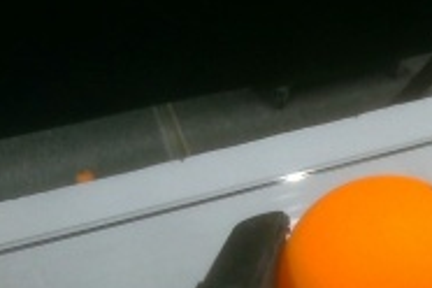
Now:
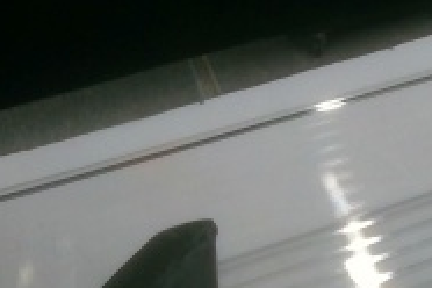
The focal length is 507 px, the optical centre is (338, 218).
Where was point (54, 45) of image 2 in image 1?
[18, 87]
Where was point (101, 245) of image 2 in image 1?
out of view
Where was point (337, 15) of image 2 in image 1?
[301, 71]
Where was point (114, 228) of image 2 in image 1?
[108, 278]
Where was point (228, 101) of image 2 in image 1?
[207, 159]
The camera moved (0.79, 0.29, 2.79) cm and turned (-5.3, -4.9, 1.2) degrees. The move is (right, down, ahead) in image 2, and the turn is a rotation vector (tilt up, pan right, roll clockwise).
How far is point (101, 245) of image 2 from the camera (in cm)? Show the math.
Same point in image 1: out of view, so can't triangulate
Depth ≈ 19.6 cm
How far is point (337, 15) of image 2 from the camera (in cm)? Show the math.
Same point in image 1: (301, 71)
Lens distortion: small
With the camera's turn undone = (301, 71) rotated by (5.3, 4.9, -1.2) degrees = (340, 19)
Shift in y = 19 − 15 = 4 px, too small to triangulate
Depth ≈ 132.1 cm
